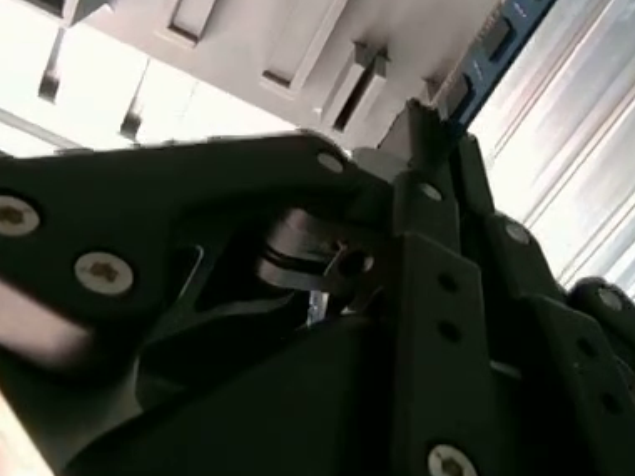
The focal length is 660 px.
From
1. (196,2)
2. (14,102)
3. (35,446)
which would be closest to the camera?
(35,446)

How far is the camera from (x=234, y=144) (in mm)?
109

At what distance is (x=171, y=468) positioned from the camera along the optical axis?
0.209ft

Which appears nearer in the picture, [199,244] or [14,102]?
[199,244]

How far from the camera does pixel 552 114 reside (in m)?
0.301

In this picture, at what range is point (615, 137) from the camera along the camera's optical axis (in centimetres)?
30.5

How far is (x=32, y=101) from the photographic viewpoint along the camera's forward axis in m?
0.323

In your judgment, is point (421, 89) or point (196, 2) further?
point (421, 89)

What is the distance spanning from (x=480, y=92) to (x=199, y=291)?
83 mm

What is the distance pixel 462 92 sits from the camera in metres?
0.155

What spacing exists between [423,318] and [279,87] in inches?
8.62

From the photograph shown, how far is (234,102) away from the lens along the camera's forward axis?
12.34 inches

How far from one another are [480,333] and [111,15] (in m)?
0.254

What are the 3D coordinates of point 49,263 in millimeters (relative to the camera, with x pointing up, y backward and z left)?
(-3, -76, 29)

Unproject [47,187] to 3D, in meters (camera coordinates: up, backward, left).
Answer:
(0.006, -0.085, 0.033)

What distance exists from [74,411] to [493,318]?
0.218ft

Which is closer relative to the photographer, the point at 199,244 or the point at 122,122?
the point at 199,244

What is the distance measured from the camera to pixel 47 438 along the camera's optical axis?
7.1cm

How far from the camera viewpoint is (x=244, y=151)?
109 millimetres

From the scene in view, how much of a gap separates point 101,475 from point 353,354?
34mm

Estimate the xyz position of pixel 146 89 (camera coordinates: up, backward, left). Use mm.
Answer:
(70, -315, 79)

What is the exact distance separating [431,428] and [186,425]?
25mm

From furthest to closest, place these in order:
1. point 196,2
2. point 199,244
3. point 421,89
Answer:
1. point 421,89
2. point 196,2
3. point 199,244
